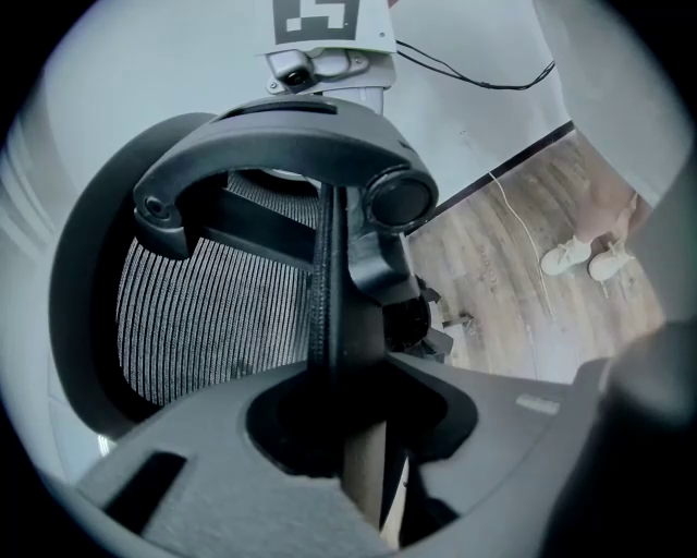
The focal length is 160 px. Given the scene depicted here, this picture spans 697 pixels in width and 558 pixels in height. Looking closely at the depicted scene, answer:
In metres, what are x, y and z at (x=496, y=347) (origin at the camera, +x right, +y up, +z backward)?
(0.698, -0.338, -0.612)

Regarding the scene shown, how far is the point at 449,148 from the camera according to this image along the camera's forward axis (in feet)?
1.99

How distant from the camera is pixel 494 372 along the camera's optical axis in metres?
0.58

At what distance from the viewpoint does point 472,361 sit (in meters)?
0.69

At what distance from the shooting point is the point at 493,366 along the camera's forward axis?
1.945 ft

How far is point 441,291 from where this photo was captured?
0.92m

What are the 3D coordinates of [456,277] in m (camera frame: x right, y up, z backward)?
(0.606, 0.001, -0.861)

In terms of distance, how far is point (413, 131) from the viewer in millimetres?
548

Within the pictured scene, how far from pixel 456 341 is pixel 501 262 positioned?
0.48m

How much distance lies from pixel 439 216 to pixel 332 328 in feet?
3.95

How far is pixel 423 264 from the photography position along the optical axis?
41.92 inches

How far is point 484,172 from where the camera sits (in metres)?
0.68

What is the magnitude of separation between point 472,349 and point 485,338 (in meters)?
0.09

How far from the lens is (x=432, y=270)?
99.7 centimetres

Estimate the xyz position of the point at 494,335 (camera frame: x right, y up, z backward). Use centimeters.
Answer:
(69.8, -28.2, -63.2)
